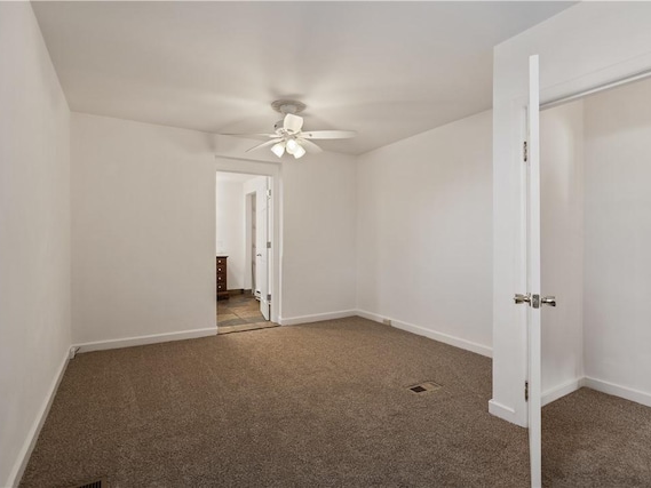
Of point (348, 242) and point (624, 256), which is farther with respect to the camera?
point (348, 242)

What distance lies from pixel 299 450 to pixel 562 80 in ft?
8.62

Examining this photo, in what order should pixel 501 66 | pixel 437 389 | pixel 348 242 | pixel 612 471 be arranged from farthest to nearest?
pixel 348 242 > pixel 437 389 > pixel 501 66 > pixel 612 471

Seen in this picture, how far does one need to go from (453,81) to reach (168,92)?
8.15ft

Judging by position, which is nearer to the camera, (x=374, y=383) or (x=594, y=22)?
(x=594, y=22)

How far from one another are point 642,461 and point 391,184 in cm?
376

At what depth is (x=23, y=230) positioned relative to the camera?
201cm

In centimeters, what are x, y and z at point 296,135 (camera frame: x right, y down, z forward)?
(-27, -104, 355)

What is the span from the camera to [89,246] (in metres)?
3.99

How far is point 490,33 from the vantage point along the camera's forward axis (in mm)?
2343

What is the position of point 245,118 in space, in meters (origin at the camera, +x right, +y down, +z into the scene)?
(-0.86, -1.36, 4.02)

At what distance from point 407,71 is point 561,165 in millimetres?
1395

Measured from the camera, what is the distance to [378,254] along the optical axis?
5.32m

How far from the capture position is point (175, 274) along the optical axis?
4425 mm

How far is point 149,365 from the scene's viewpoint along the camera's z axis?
3.54 m

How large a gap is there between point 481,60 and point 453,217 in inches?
71.1

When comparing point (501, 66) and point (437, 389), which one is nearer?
point (501, 66)

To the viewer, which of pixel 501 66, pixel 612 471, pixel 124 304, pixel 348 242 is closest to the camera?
pixel 612 471

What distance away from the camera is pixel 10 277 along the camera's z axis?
70.3 inches

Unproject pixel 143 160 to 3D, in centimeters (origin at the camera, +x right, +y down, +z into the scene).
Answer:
(-205, -94, 423)

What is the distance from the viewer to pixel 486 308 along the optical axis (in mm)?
3741

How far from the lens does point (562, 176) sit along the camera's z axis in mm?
2816

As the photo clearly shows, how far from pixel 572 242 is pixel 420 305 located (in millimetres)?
1992
